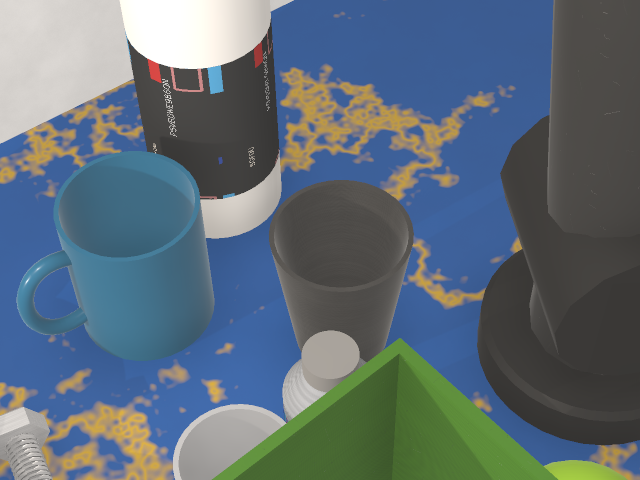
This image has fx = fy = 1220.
- depth from camera for the cup located at [342, 254]
Give it in cm.
- 75.9 cm.
- Would you say the mug located at [135, 289] is behind the spot at [474, 14], depth-wise, from the camera's view? Write 1 for yes and 0 for no.
- 0
- Using depth, how far is the cup located at [342, 254] from the mug located at [135, 289] in cm?
- 13.4 cm.
- Which one's further back, the spot at [310, 221] or the spot at [112, 22]?
- The spot at [112, 22].
- Please tell me the depth of the spot at [626, 26] as seen from the camera. Give it in cm.
- 50.4 cm.
- Compute the depth of the spot at [8, 49] in camera coordinates. Give it in cm.
- 98.0 cm.
- Estimate the real-world distance between the spot at [310, 221] and the spot at [474, 14]. Give it in cm.
- 31.3 cm.
